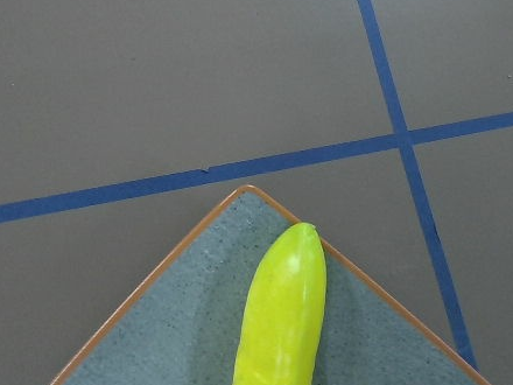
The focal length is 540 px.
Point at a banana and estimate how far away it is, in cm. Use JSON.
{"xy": [285, 307], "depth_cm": 24.6}
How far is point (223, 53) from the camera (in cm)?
36.0
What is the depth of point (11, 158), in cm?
31.5
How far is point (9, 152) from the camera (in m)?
0.316
